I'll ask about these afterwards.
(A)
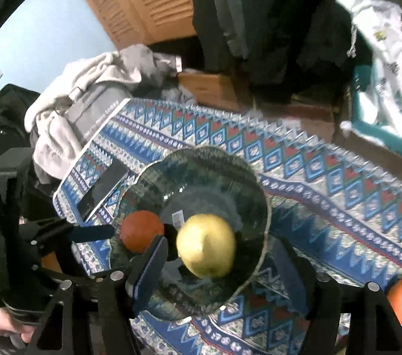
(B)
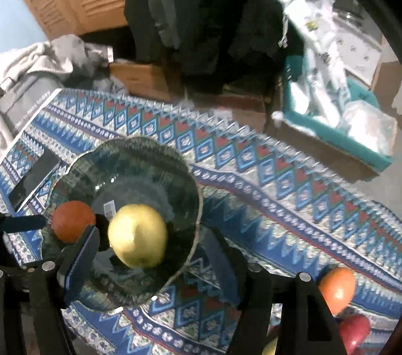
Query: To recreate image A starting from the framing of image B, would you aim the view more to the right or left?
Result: left
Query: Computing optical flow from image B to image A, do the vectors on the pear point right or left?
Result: right
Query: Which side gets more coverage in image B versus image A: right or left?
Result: right
